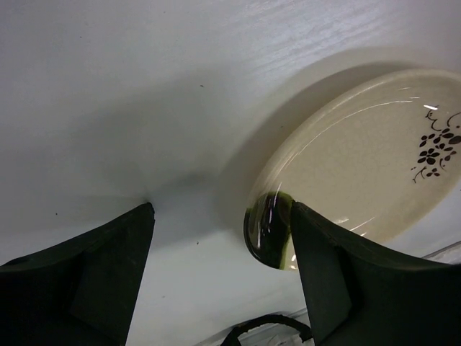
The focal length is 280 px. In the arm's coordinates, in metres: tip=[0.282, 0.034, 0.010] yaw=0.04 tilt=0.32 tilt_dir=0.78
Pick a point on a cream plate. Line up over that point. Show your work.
Cream plate: at (367, 165)
Spot straight below the gripper: (216, 196)
Gap right in the picture ≈ 0.093 m
Gap up in the picture ≈ 0.004 m
Picture right, in the arm's axes = (cos(yaw), sin(yaw)) = (cos(0.04), sin(0.04)) = (0.999, 0.040)
Picture up, in the arm's axes = (-sin(yaw), cos(yaw)) = (-0.040, 0.999)
Move = gap right · picture right + gap up · picture up = 0.093 · (0.999, 0.040) + 0.004 · (-0.040, 0.999) = (0.093, 0.008) m
New position = tip + move = (0.282, 0.034) + (0.093, 0.008) = (0.375, 0.042) m
Length of the move = √(0.093² + 0.008²) = 0.093 m
Lined up before the move (within 0.02 m)? 0.093 ≥ 0.02, so no
